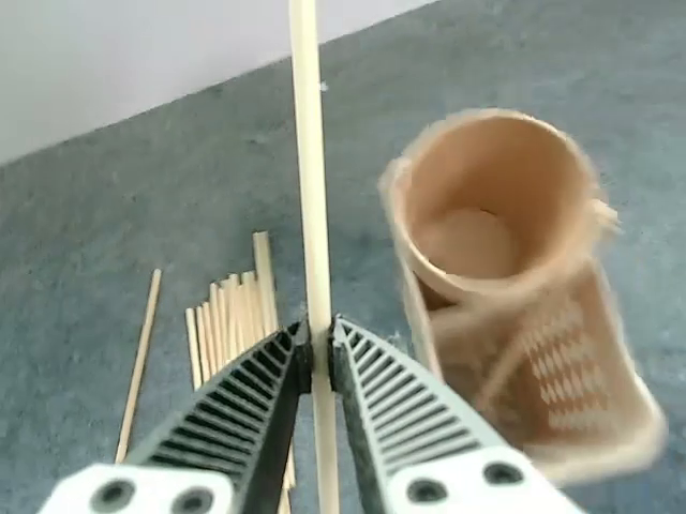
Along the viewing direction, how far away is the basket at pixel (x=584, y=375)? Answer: 23 centimeters.
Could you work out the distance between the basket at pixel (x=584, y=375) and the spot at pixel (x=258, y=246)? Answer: 25 centimeters.
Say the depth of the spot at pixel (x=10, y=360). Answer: 39 centimeters.
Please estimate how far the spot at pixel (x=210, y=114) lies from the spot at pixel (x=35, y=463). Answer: 32 centimeters.
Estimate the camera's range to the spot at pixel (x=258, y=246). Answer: 39 centimeters.
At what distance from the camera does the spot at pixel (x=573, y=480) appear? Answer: 30 centimeters.
